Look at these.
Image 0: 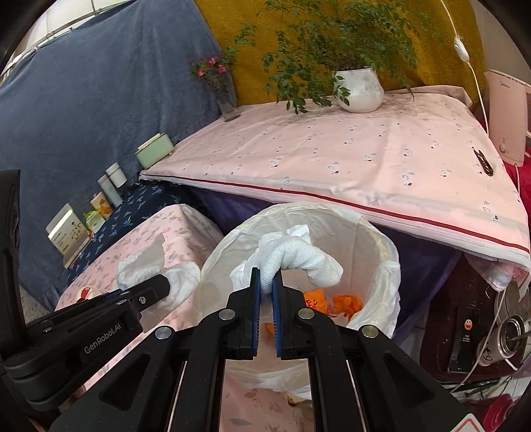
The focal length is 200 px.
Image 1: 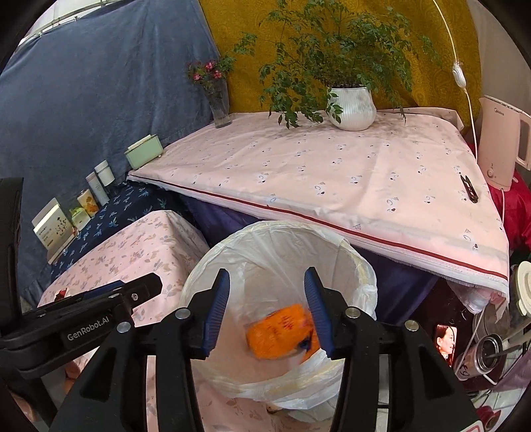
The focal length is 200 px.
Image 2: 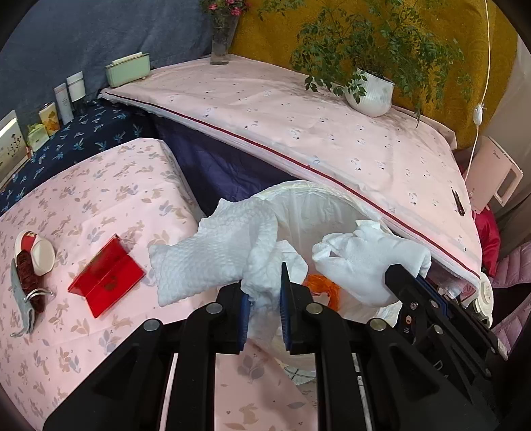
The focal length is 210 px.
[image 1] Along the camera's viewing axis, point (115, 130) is 78.4cm out.
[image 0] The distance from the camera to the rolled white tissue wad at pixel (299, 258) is 11.6cm.
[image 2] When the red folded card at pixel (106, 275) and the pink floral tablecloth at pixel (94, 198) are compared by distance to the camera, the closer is the red folded card.
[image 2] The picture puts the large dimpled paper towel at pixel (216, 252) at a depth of 11.2cm.
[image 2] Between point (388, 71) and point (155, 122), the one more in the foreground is point (388, 71).
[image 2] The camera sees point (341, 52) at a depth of 43.5cm.
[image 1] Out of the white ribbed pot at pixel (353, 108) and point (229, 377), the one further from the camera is the white ribbed pot at pixel (353, 108).
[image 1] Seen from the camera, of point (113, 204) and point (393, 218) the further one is point (113, 204).
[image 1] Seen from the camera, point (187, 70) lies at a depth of 88.2cm.
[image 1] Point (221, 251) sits 32.0cm from the camera.
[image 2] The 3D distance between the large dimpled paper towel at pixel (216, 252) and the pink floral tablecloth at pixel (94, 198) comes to 31.3cm.
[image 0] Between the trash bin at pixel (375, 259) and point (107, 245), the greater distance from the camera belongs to point (107, 245).
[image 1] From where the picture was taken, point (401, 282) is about 44.3cm away.
